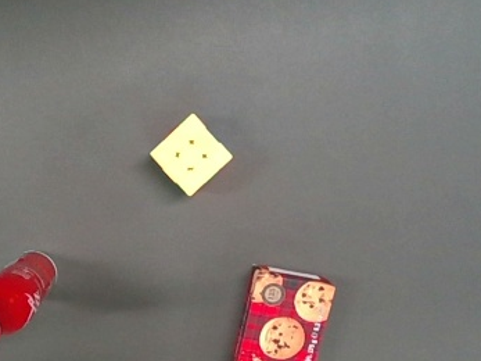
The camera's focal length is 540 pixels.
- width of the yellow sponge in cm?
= 5.3
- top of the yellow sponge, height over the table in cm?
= 5.6
